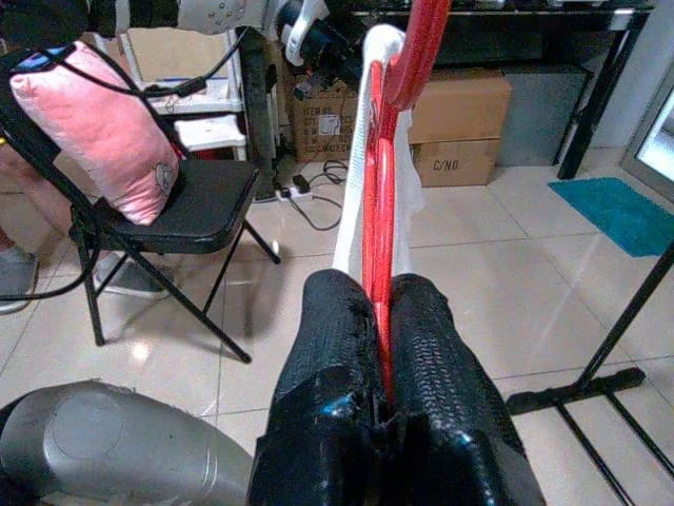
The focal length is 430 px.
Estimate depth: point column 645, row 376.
about 109.7 cm
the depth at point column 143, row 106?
about 94.2 cm
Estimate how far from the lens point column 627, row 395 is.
about 108.4 cm
